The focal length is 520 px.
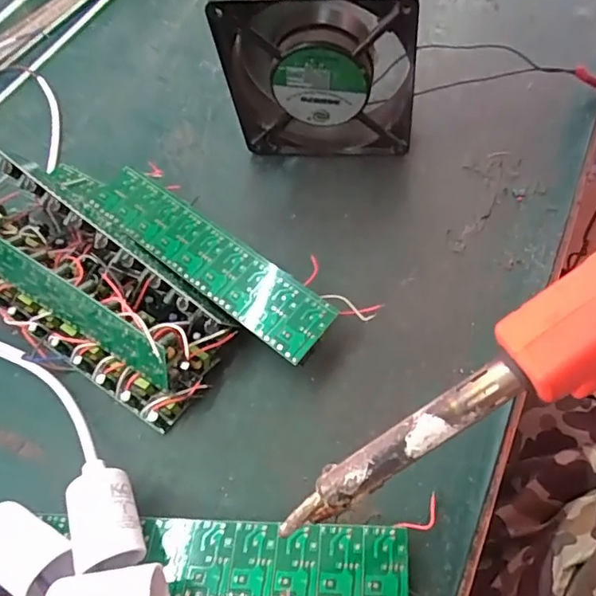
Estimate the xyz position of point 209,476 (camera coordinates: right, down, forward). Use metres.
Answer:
(-0.047, 0.096, 0.281)

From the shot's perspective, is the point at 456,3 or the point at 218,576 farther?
the point at 456,3

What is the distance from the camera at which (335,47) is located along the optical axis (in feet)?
1.034

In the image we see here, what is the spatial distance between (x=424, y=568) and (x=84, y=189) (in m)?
0.331

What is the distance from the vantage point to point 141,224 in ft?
1.128

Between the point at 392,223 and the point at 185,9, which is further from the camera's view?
the point at 185,9

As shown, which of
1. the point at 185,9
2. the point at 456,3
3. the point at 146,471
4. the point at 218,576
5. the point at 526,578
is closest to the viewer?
the point at 218,576

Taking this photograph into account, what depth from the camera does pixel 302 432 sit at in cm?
29.2

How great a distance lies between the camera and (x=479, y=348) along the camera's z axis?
30.1cm

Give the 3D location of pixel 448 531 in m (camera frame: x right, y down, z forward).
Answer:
(0.076, 0.118, 0.253)

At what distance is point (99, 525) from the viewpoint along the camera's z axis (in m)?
0.239

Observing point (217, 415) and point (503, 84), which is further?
point (503, 84)

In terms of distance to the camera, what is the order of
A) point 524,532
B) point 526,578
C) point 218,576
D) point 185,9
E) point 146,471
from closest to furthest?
1. point 218,576
2. point 146,471
3. point 526,578
4. point 524,532
5. point 185,9

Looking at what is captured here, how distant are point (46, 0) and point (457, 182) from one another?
461 millimetres

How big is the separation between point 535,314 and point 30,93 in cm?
47.6

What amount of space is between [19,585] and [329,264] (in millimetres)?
231

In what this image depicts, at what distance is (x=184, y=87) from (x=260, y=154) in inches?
4.49

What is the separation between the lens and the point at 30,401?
0.317 m

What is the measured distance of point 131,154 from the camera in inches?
16.55

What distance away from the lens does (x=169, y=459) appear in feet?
0.952

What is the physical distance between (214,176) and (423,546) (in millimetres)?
289

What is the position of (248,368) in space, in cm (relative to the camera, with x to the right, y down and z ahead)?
(-2.9, 4.3, 31.4)

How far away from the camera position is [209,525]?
0.256 metres
